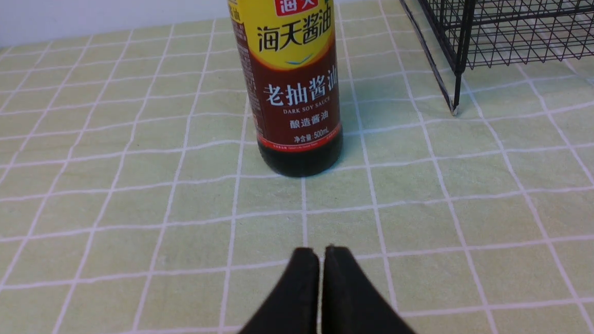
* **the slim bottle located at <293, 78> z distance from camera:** 27.9 centimetres.
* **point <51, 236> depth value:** 32.4 centimetres.
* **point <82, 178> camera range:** 36.9 centimetres.
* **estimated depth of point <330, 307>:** 9.7 centimetres.
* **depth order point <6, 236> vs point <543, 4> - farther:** Point <543, 4>.
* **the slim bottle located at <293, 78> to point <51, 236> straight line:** 19.9 centimetres.
